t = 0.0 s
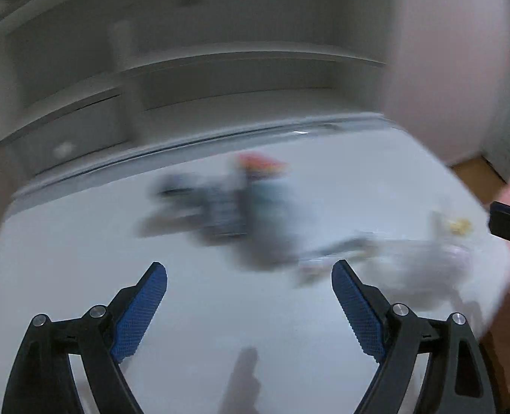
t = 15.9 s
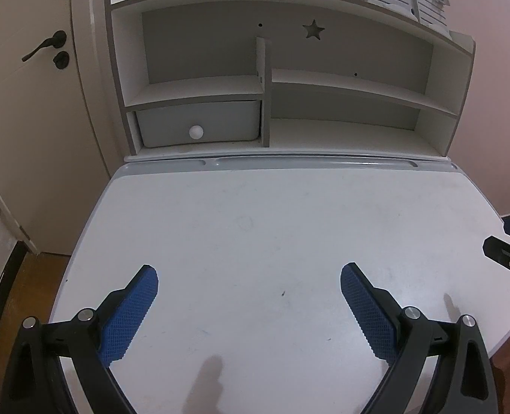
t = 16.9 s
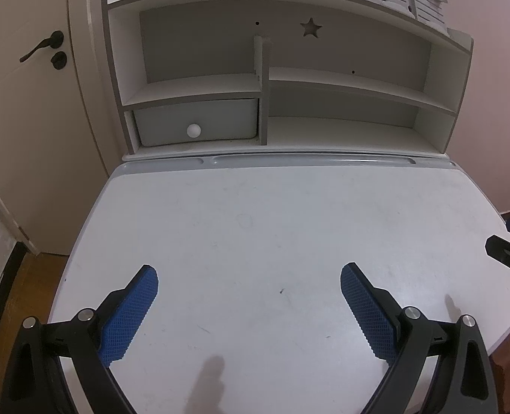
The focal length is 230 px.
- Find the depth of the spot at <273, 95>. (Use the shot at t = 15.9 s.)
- 0.481 m
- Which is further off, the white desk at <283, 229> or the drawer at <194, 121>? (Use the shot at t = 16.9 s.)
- the drawer
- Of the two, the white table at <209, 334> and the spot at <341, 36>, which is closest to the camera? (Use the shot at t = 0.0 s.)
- the white table at <209, 334>
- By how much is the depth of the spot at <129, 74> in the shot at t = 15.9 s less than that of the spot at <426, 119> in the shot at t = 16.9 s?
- 0.165 m
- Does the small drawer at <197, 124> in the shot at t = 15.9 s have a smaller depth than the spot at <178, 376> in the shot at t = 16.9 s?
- no
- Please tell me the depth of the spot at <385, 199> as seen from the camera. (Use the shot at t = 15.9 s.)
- 0.320 m
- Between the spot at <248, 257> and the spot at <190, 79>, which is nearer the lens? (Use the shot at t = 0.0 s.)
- the spot at <248, 257>
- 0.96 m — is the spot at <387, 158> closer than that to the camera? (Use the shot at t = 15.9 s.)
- yes
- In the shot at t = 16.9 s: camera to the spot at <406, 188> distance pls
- 0.335 m
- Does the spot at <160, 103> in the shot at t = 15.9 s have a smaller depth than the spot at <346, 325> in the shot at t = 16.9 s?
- no
